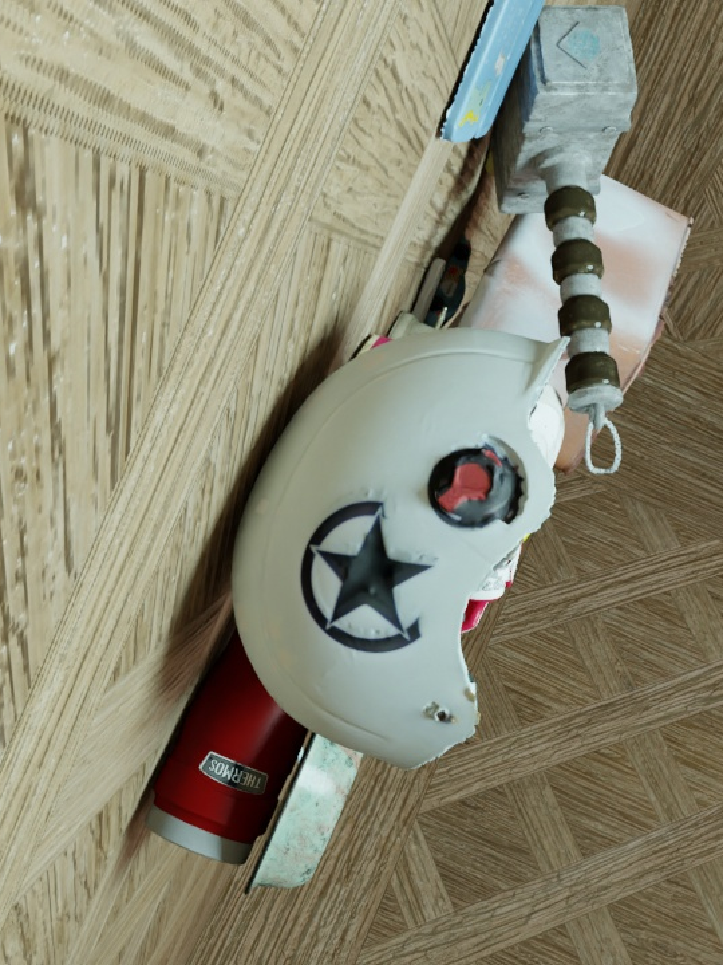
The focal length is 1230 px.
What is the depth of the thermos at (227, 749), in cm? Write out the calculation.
Edges: (239, 640), (150, 831)
Actual size across the line of sight ≈ 15.1 cm
Apparent size = √((239 − 150)² + (831 − 640)²) = 211 px
Depth = focal length × actual size / apparent size = 1230 × 15.1 / 211 = 88.0 cm
